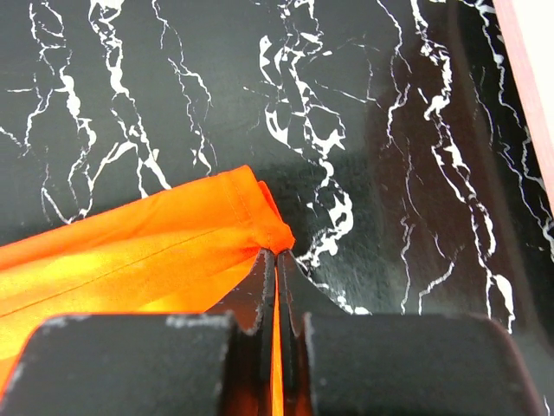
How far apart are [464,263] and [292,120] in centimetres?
15.5

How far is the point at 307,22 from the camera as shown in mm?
240

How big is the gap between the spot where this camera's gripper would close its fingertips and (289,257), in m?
0.021

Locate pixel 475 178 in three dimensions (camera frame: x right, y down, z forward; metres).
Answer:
(0.137, -0.023, 0.237)

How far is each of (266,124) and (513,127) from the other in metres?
0.177

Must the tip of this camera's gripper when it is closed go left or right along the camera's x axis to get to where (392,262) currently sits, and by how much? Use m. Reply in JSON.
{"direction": "right", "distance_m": 0.078}

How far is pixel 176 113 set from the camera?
0.233 m

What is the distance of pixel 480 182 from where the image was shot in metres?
0.237

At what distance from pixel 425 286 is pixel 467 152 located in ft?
0.323

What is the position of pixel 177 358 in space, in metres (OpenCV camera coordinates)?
(-0.010, 0.014, 0.032)

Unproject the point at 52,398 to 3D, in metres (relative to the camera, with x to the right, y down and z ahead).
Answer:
(-0.020, 0.016, 0.030)

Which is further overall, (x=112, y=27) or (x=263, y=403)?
(x=112, y=27)

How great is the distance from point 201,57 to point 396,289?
8.22 inches

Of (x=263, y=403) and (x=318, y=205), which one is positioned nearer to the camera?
(x=263, y=403)

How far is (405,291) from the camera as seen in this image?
230 mm

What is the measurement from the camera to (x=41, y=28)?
233 mm

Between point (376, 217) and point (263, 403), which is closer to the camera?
point (263, 403)

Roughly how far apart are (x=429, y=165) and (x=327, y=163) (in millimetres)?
72

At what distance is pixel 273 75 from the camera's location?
9.31 inches

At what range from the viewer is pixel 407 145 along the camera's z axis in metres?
0.237

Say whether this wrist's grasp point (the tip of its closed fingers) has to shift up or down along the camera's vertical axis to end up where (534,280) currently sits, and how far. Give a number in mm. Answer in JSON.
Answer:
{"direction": "down", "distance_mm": 28}

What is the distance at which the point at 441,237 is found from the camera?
0.766ft

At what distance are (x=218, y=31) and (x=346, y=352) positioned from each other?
253 mm

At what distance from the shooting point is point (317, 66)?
0.780ft

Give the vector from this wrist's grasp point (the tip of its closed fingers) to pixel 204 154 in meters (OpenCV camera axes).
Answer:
(-0.050, -0.058, 0.082)
